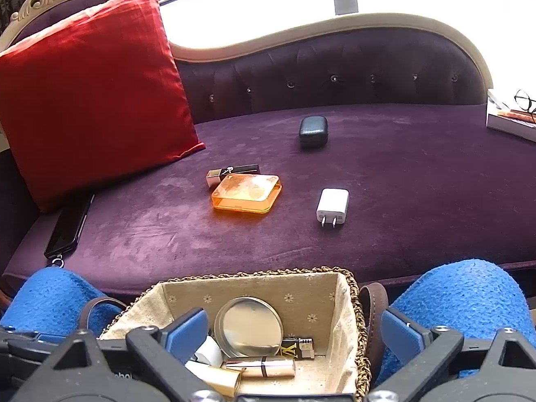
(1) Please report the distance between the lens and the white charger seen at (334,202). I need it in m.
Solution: 0.344 metres
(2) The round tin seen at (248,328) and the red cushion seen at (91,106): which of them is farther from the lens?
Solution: The red cushion
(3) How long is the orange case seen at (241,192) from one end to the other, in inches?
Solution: 3.4 inches
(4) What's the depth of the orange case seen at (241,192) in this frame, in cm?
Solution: 37.9 centimetres
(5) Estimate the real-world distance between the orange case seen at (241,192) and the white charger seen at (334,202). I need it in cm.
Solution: 11.9 centimetres
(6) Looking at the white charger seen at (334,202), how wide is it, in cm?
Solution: 3.3 centimetres
